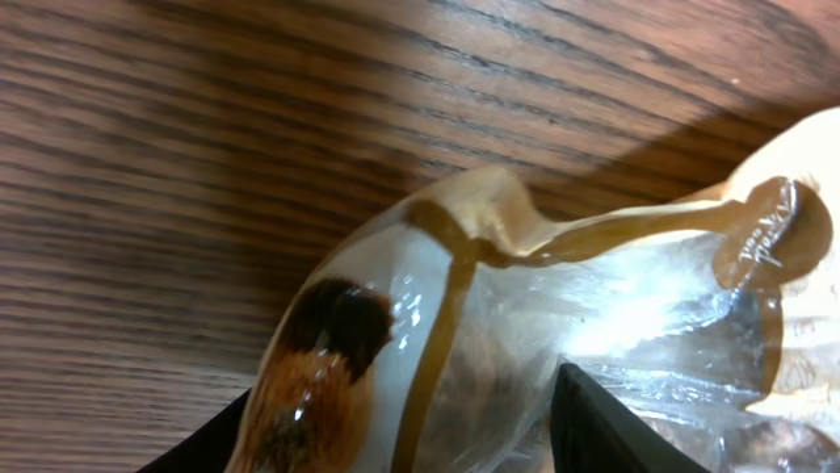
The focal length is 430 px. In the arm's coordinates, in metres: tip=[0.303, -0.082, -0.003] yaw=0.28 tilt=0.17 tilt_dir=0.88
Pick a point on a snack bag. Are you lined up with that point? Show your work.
Snack bag: pixel (675, 294)
Where the gripper would land: (417, 388)
Offset right in the image ≈ 0.054 m
Offset up in the image ≈ 0.022 m
Image right, in the arm's axes = (cos(yaw), sin(yaw)) = (cos(0.28), sin(0.28)) = (0.961, 0.276)
Image up, in the arm's axes = (-sin(yaw), cos(yaw)) = (-0.276, 0.961)
Move = offset right × image right + offset up × image up = 0.054 × (0.961, 0.276) + 0.022 × (-0.276, 0.961) = (0.046, 0.036) m
New position = tip + move = (0.303, -0.082) + (0.046, 0.036) = (0.349, -0.046) m
Distance to move = √(0.046² + 0.036²) = 0.058 m
Lined up (within 0.02 m)? 0.058 ≥ 0.02, so no
